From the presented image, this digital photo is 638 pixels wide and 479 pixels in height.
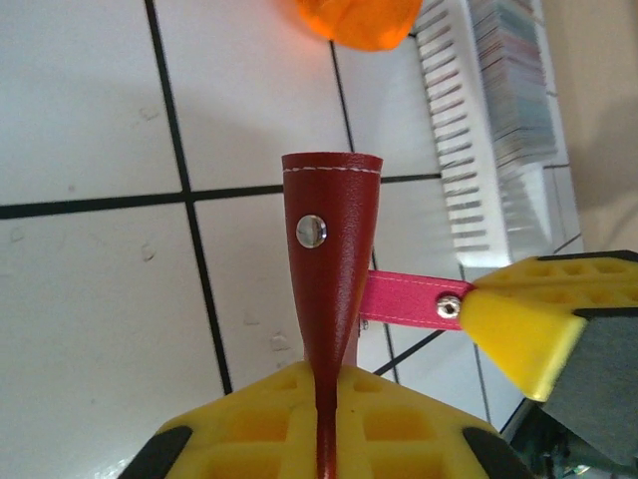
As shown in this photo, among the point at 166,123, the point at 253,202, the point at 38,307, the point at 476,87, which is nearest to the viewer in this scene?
the point at 38,307

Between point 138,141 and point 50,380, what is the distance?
0.252 ft

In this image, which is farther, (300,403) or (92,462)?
(92,462)

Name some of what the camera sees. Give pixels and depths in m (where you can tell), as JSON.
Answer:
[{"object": "steel stud", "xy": [311, 231], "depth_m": 0.078}, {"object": "clear tray", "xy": [451, 139]}]

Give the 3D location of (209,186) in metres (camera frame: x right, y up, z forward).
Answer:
(-0.040, 0.021, 0.148)

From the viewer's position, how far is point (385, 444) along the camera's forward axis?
5.9 cm

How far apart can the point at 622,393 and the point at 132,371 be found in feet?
0.497

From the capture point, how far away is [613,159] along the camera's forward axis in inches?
22.19

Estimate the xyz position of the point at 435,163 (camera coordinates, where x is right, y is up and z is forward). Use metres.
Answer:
(0.082, 0.055, 0.275)

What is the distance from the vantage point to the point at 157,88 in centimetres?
13.8

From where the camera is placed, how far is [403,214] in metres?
0.239

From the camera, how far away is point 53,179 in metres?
0.113

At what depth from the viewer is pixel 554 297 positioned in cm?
13.1

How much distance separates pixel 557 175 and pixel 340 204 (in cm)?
53.8

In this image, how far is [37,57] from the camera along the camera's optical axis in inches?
4.46

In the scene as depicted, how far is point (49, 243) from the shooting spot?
11.0 centimetres

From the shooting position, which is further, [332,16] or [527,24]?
[527,24]

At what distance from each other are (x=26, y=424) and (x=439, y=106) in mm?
271
